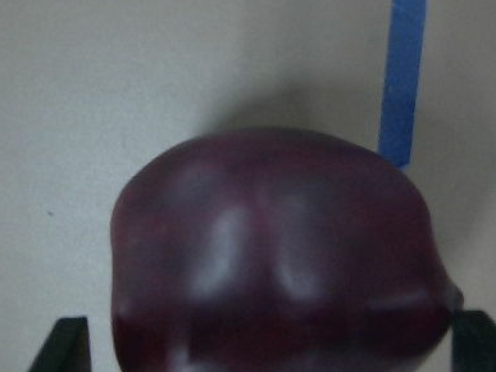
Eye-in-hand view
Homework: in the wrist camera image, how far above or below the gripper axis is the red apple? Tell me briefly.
Approximately 0.021 meters up.
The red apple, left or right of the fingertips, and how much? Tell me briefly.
Just about 0.002 meters right.
